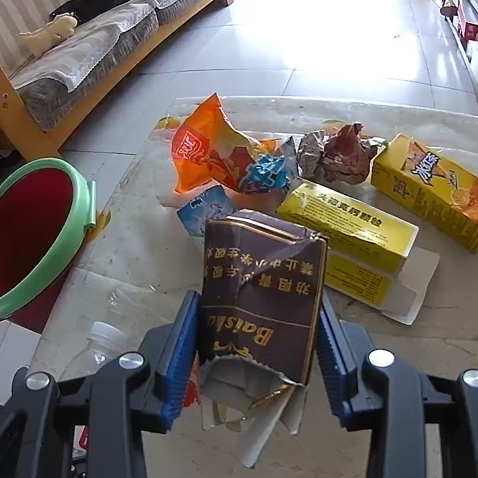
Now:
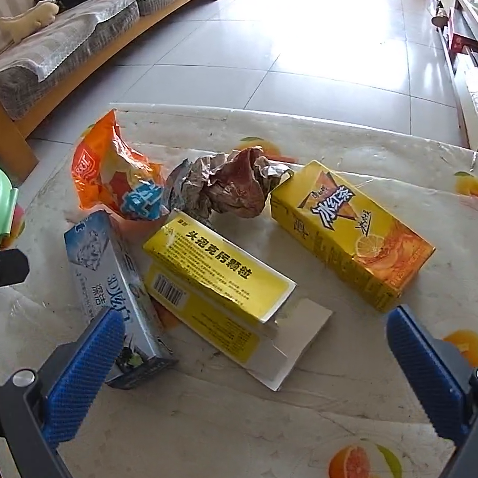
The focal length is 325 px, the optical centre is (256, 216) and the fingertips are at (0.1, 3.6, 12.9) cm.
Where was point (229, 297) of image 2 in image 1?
[372, 241]
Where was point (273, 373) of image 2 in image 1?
[406, 310]
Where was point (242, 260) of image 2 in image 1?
[371, 212]
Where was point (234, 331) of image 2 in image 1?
[366, 278]
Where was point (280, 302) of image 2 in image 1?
[411, 243]
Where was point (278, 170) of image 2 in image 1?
[376, 141]
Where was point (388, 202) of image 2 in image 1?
[463, 164]
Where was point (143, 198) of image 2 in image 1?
[267, 169]
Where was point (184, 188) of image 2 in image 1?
[302, 159]
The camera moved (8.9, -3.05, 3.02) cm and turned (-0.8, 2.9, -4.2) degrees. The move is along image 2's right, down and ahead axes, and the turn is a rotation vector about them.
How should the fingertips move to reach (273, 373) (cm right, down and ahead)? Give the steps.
Match in image 1: (406, 310)
Lens distortion: too large to triangulate
Depth by eye ~ 20.4 cm
Right of the camera ~ 1.2 cm
Down from the camera ~ 10.8 cm
From the fingertips = (right, down, depth) - fingertips = (1.2, 10.8, 20.4) - (0.1, 3.6, 12.9) = (1.1, 7.2, 7.5) cm
Is that point where the fingertips would close? no
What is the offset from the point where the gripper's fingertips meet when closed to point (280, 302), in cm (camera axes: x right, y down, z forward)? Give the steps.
Match in image 1: (411, 243)
Lens distortion: too large to triangulate
Depth by eye ~ 20.0 cm
Right of the camera ~ 1.5 cm
Down from the camera ~ 5.5 cm
From the fingertips = (right, down, depth) - fingertips = (1.5, 5.5, 20.0) - (0.1, 3.6, 12.9) = (1.4, 1.9, 7.1) cm
Is that point where the fingertips would close? no
